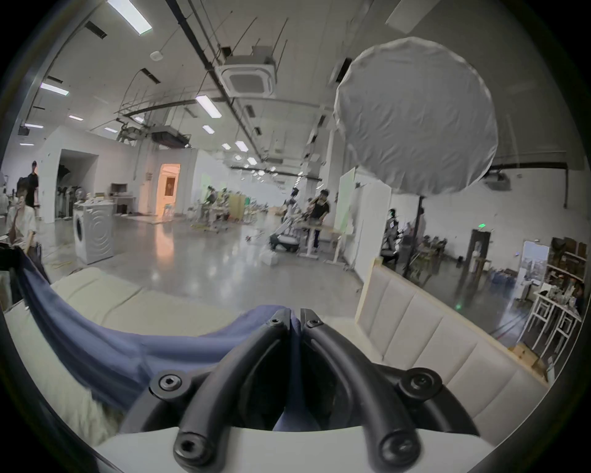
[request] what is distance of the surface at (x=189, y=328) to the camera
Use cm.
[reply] It's roughly 55.1 centimeters from the lens.
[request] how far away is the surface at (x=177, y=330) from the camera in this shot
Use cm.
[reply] Estimated at 52.2 centimeters.
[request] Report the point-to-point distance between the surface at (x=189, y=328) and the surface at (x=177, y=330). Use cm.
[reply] Close to 4.9 centimeters.
